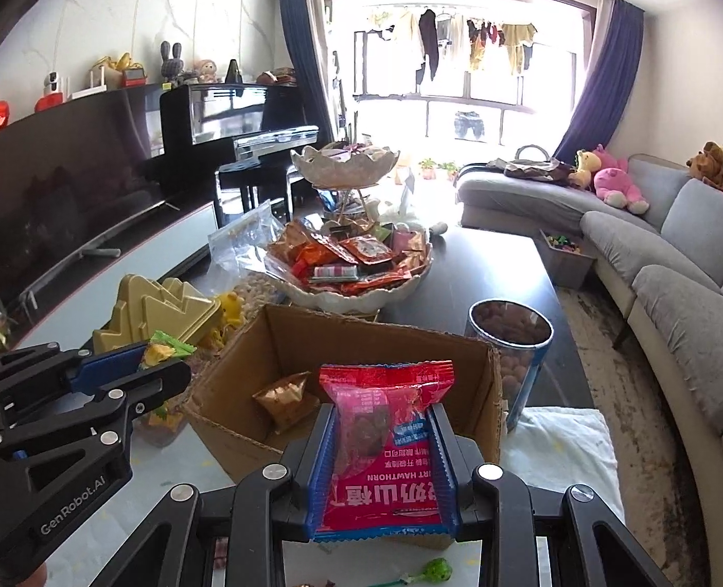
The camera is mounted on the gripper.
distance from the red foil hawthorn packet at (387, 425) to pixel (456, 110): 427.5 centimetres.
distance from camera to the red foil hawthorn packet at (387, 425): 9.7 centimetres.
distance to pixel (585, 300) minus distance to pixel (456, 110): -213.2 centimetres.
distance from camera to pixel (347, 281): 47.3 centimetres.
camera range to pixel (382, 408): 10.1 centimetres.
